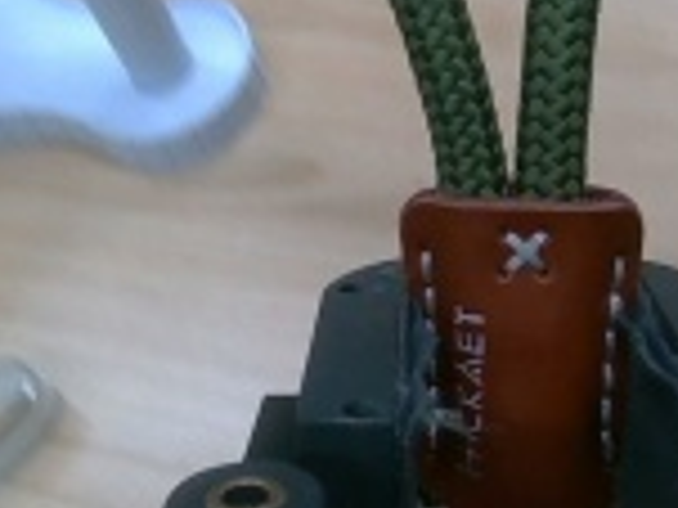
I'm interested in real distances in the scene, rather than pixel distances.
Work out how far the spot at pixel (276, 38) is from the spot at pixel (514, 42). Roughly 0.077 m.
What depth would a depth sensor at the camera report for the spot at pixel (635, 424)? Roughly 0.087 m.
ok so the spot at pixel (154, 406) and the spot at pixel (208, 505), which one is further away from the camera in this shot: Probably the spot at pixel (154, 406).
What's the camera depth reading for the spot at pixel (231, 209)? 0.292 m from the camera.
